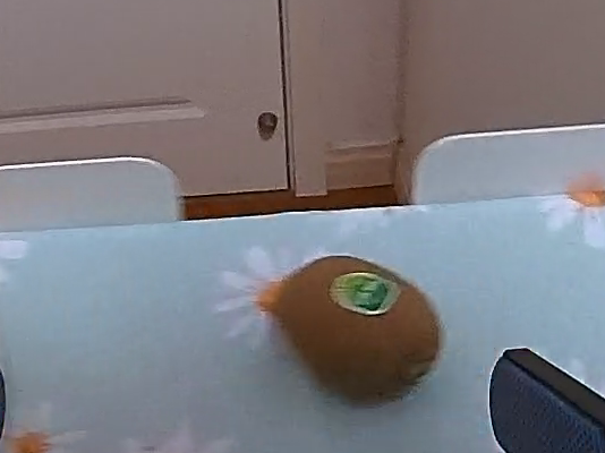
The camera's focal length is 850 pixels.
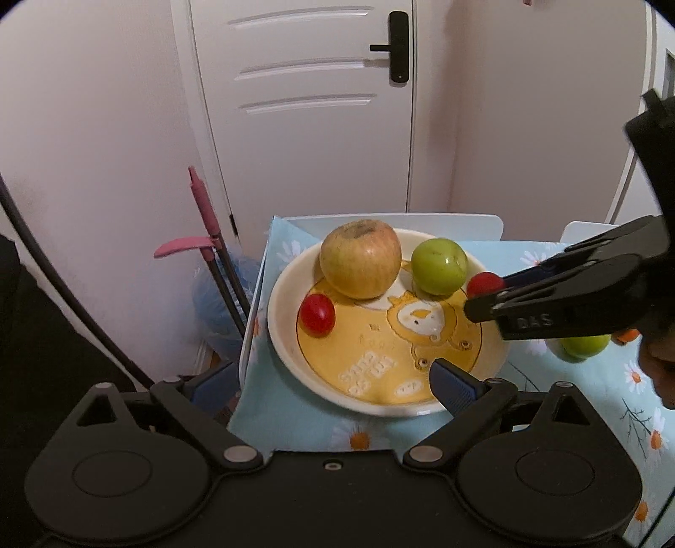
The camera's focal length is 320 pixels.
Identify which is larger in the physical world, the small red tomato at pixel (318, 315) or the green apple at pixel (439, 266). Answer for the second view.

The green apple

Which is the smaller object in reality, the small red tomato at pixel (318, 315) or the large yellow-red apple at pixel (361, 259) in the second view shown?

The small red tomato

